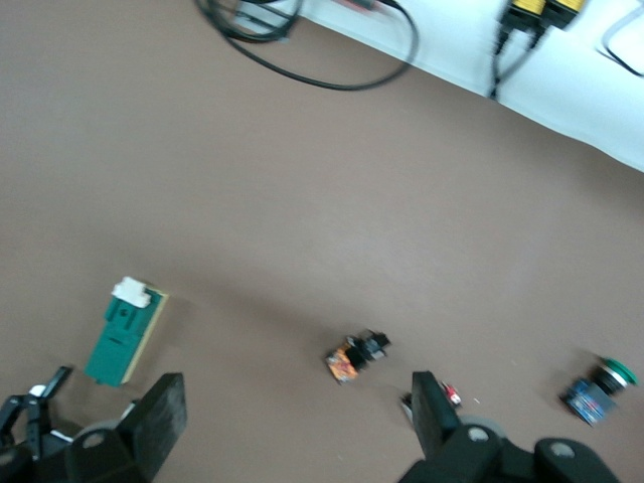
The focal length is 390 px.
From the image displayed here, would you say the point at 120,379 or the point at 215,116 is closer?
the point at 120,379

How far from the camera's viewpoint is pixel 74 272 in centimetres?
49.0

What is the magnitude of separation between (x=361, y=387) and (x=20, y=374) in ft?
1.393

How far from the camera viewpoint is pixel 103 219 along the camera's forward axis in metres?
0.495

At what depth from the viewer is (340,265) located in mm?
490

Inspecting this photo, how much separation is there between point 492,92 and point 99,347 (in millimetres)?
581

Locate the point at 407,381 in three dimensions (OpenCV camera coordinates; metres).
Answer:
(0.102, 0.172, 0.480)

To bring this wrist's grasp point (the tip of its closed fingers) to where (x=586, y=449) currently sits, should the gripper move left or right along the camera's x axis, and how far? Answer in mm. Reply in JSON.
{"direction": "right", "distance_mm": 75}

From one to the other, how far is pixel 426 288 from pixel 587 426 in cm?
26.0

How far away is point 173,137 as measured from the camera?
1.645 feet

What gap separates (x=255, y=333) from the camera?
1.591 ft

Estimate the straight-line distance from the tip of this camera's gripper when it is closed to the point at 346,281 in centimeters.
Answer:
32.7

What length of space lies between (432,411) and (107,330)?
17.51 inches

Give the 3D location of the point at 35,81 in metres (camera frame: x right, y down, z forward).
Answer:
(-0.381, -0.213, 0.508)

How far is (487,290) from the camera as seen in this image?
1.598ft

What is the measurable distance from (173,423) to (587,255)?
0.524 meters

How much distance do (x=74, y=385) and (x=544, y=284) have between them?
60.1cm

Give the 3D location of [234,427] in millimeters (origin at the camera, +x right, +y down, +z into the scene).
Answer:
(-111, 227, 477)

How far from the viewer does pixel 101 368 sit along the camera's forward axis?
452 mm

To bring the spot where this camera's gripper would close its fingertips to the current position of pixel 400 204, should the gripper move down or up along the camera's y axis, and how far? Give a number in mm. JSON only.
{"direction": "up", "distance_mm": 108}

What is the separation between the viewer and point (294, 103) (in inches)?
19.80

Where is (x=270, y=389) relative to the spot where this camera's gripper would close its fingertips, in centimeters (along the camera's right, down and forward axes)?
(-5.7, 12.2, 31.6)

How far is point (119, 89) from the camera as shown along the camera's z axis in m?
0.506
